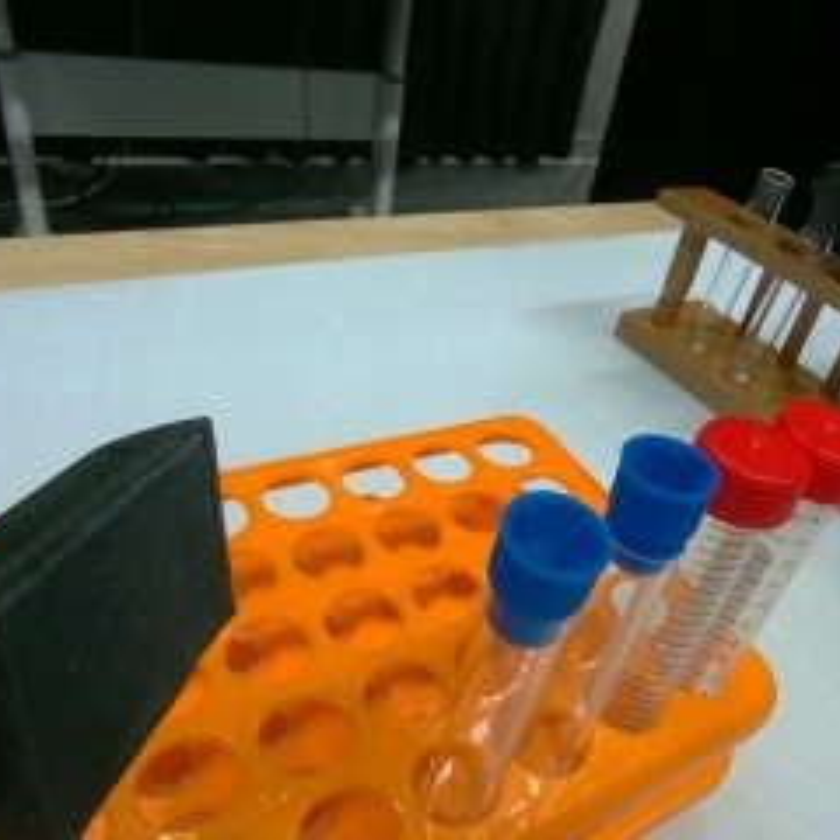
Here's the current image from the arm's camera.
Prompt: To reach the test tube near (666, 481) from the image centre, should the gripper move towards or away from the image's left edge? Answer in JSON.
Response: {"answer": "away from"}

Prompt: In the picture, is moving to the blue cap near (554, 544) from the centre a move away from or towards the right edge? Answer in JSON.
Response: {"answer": "towards"}

